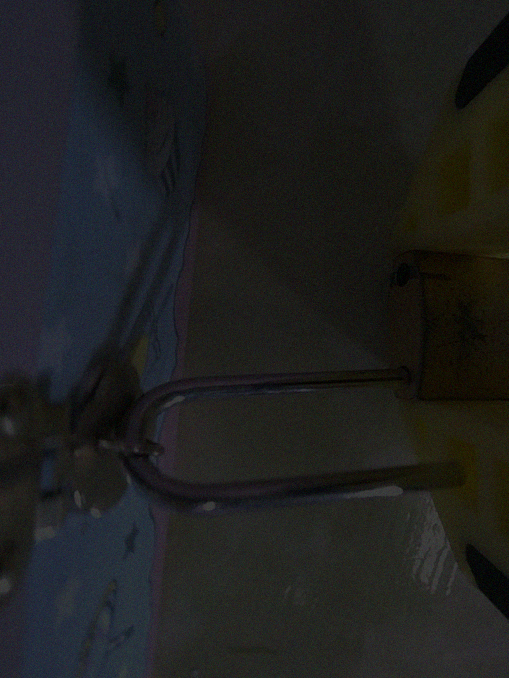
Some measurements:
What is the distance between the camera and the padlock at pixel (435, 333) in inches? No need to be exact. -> 3 inches.
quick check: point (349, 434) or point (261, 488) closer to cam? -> Point (261, 488).
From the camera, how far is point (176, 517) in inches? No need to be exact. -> 4 inches.
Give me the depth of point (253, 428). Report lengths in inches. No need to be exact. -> 4 inches.
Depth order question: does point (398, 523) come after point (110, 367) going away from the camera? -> Yes.
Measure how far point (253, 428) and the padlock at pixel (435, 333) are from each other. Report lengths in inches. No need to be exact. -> 2 inches.
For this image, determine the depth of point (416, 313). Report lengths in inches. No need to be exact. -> 3 inches.
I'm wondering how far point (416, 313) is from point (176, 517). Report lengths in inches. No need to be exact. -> 3 inches.
